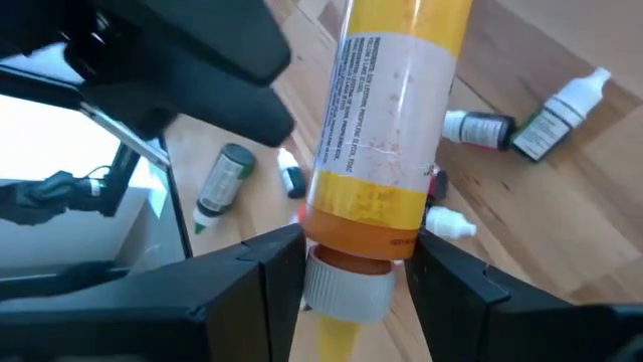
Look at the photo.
I need to know which of the spot at pixel [477, 100] and the spot at pixel [331, 282] is farther from the camera.
spot at pixel [477, 100]
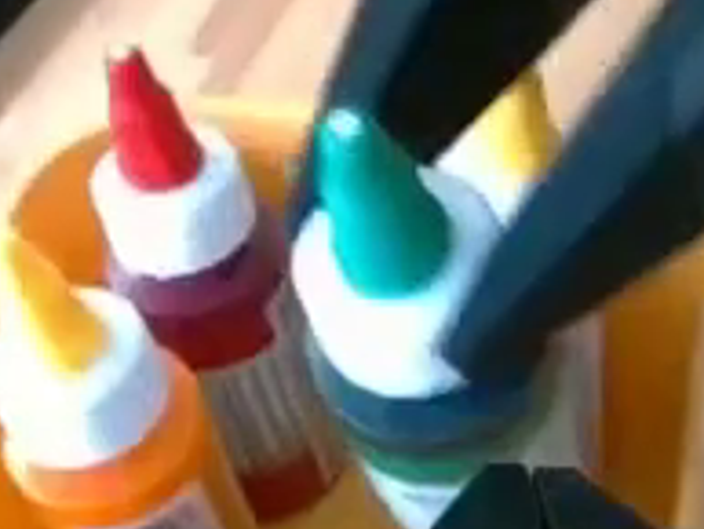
I need to know which of the spot at pixel [140, 41] and the spot at pixel [610, 206] is farther from the camera.
spot at pixel [140, 41]
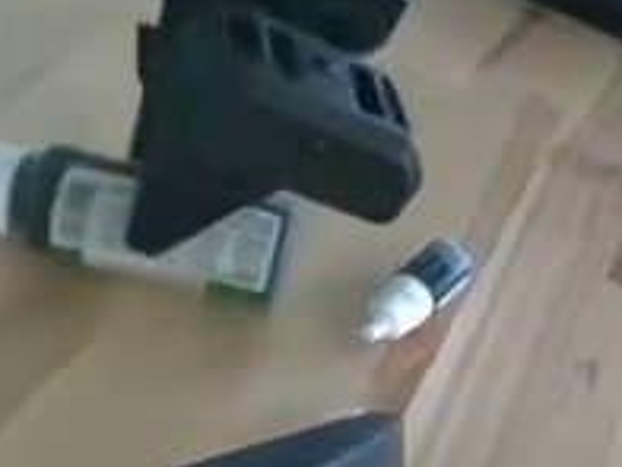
I need to know which of the spot at pixel [366, 173] and the spot at pixel [26, 189] is farther from the camera.
spot at pixel [26, 189]
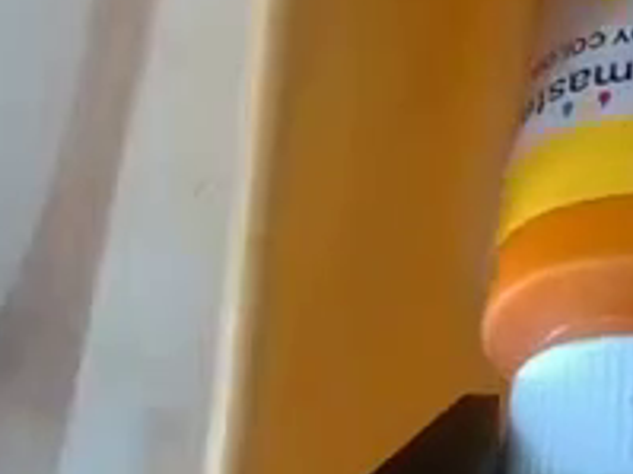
I need to know which of the spot at pixel [577, 163] and the spot at pixel [46, 192] is farther from the camera.
spot at pixel [46, 192]
